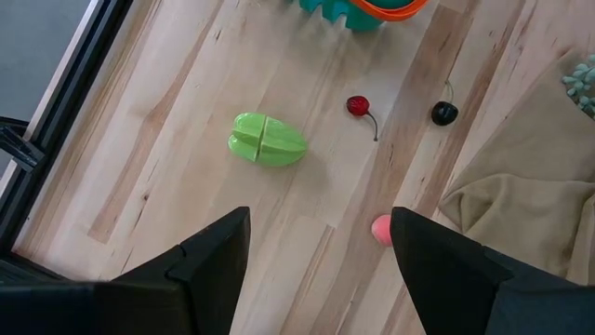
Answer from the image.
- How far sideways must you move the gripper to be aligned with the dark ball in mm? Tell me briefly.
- 140 millimetres right to line up with the dark ball.
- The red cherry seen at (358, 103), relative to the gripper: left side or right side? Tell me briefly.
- Right, judging by the image.
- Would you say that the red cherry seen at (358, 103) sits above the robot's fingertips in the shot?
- Yes.
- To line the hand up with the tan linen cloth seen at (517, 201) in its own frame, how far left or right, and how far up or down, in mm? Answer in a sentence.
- Aligning the claw with the tan linen cloth seen at (517, 201) in the tool frame takes 214 millimetres right and 80 millimetres down.
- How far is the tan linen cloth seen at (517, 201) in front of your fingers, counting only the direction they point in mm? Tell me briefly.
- 182 millimetres from the fingertips.
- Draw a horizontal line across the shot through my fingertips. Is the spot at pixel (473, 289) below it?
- Yes.
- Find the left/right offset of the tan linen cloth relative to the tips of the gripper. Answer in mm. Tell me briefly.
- 214 millimetres right or so.
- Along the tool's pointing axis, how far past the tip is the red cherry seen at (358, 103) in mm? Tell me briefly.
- Roughly 225 millimetres ahead of the tips.
